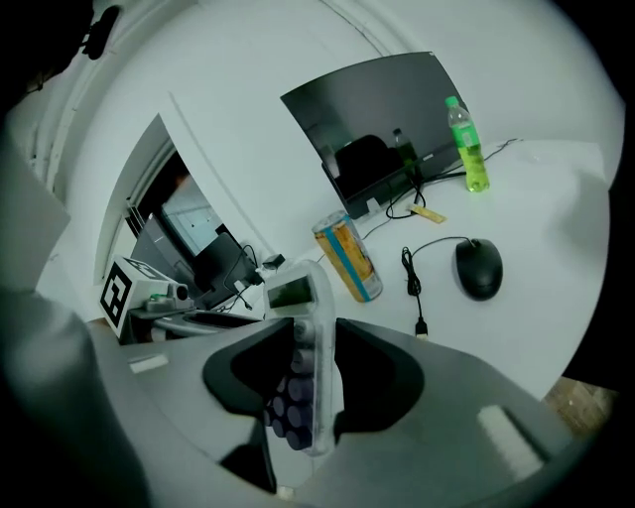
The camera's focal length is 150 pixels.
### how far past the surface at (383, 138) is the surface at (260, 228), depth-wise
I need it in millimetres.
287 mm

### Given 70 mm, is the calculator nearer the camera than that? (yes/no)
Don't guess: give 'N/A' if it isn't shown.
No

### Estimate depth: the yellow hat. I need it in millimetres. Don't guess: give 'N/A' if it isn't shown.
N/A

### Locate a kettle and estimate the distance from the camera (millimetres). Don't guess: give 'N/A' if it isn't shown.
N/A

